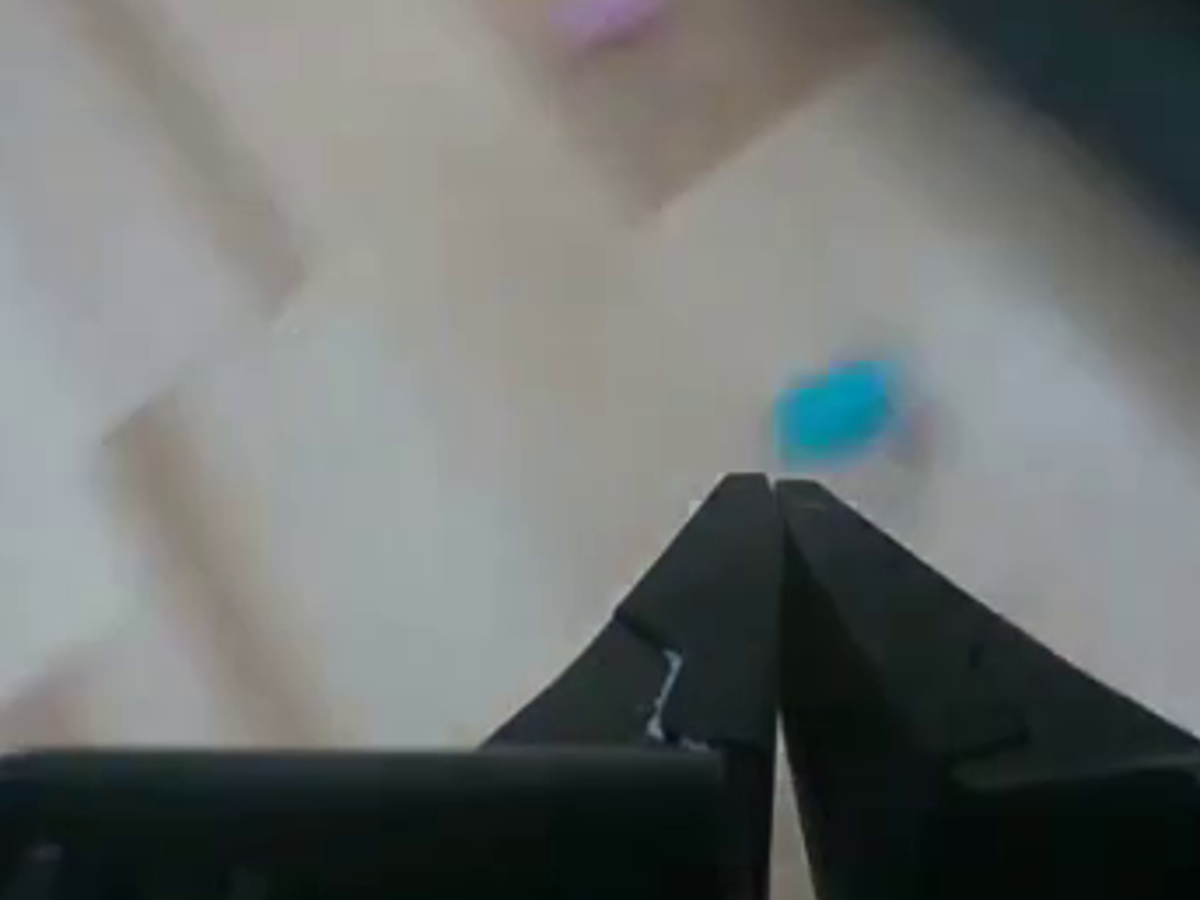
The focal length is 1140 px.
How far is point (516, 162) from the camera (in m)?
0.18
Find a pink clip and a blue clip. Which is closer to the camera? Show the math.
Pink clip: pixel (610, 12), depth ~ 18.1 cm
Blue clip: pixel (837, 411), depth ~ 15.3 cm
Compare the depths: 15.3 < 18.1
Closer: blue clip
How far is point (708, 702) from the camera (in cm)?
6.3
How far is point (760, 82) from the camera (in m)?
0.17
